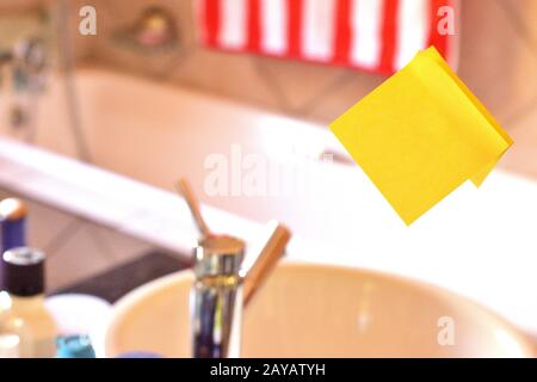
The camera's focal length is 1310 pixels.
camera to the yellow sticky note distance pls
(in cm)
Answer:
About 77.4 centimeters
